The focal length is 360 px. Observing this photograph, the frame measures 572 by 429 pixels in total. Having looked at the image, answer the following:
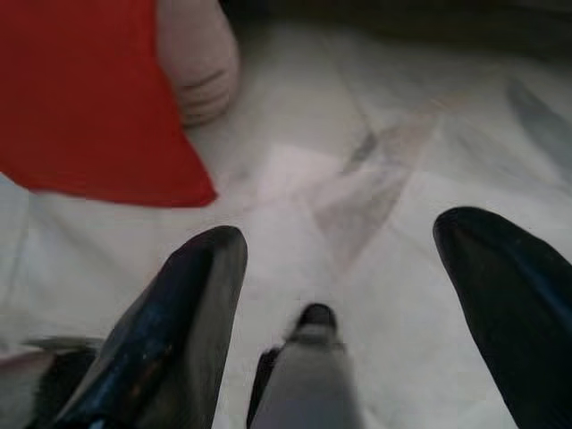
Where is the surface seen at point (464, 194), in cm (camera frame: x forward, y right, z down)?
(62.8, 31.4, -2.8)

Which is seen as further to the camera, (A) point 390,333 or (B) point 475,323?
(A) point 390,333

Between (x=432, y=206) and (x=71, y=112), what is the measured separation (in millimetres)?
566

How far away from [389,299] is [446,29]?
601 mm

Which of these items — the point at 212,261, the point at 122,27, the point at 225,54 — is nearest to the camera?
the point at 212,261

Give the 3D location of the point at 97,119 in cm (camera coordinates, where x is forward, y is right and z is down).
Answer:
(46.5, -24.1, -11.7)

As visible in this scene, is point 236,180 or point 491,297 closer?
point 491,297

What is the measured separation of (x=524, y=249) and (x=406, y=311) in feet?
1.961

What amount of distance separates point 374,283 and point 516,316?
0.581 m

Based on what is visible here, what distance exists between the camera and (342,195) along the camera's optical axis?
0.645 m

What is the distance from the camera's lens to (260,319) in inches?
25.27

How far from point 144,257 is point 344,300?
0.376 m

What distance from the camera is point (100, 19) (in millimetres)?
361

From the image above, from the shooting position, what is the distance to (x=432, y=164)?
64.0 cm

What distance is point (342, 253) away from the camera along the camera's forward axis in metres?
0.636

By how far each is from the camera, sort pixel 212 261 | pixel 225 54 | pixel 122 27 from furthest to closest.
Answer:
pixel 225 54, pixel 122 27, pixel 212 261

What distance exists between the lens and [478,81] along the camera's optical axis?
728mm

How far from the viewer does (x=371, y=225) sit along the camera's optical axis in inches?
24.97

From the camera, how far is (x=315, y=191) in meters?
0.652

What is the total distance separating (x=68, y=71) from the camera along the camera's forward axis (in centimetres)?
40.6

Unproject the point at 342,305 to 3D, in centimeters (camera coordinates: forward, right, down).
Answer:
(63.0, 10.2, 16.6)

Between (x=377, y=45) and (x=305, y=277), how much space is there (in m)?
0.512

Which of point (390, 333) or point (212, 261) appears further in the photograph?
point (390, 333)
